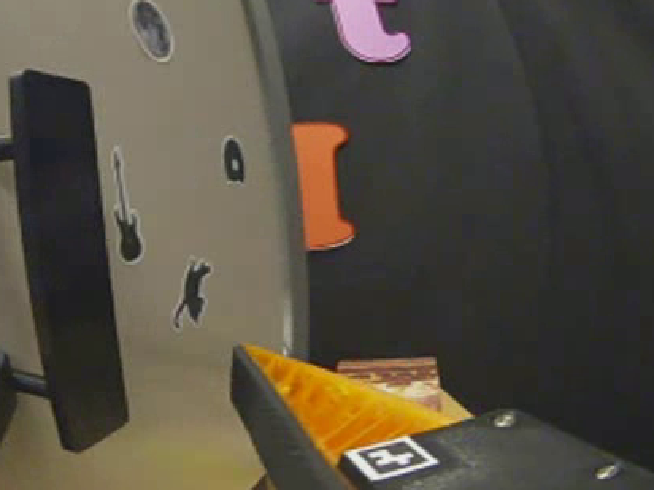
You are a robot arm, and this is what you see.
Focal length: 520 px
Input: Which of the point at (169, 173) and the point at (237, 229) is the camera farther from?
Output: The point at (237, 229)
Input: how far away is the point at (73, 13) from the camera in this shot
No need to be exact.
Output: Roughly 17 cm
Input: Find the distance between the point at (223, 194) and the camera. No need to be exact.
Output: Roughly 31 cm
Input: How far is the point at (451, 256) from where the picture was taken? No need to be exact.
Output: Roughly 105 cm
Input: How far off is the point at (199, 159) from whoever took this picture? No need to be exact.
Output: Roughly 28 cm
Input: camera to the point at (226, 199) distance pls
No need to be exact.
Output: Roughly 32 cm
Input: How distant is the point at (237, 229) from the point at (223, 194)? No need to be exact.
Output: Roughly 3 cm
